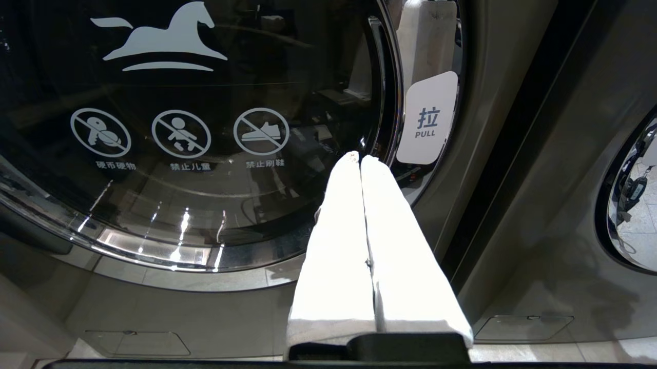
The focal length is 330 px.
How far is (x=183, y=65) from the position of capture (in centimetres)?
27.7

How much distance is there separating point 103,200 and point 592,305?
79.5 cm

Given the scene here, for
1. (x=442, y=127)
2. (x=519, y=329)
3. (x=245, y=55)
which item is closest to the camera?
(x=245, y=55)

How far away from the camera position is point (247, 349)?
2.156ft

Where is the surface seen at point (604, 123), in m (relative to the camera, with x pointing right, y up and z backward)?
(0.290, 0.067, -0.341)

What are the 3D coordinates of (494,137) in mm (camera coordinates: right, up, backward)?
(193, 58, -377)

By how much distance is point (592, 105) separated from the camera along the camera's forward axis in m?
0.334

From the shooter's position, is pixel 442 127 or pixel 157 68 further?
pixel 442 127

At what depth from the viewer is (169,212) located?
39.2 cm

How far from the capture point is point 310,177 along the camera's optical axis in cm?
36.9

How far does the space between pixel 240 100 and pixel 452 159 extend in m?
0.228

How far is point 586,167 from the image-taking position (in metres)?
0.377

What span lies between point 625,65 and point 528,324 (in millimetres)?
535

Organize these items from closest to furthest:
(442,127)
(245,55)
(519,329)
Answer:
(245,55)
(442,127)
(519,329)

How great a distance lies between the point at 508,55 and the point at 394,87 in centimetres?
10.1

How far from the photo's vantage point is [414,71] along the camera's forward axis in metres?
0.285

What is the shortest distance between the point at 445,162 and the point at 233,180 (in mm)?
230

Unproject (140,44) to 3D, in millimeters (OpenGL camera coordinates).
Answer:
(-144, 114, -265)

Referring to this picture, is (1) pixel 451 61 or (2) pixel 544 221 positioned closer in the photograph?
(1) pixel 451 61

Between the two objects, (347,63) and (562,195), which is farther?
(562,195)

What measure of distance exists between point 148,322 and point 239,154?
404 millimetres

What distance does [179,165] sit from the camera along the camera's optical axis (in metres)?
0.348

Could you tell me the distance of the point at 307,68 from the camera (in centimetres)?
28.4
